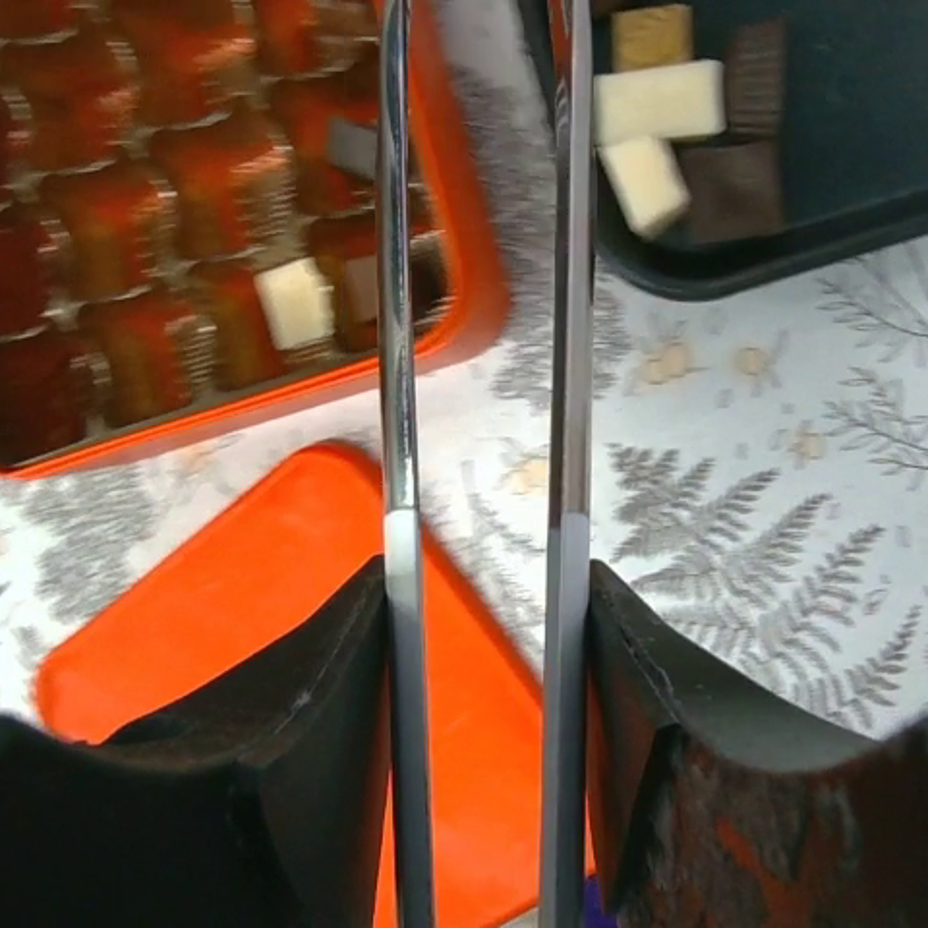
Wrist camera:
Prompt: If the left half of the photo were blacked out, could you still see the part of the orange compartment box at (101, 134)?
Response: no

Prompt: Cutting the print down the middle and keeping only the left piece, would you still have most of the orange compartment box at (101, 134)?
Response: yes

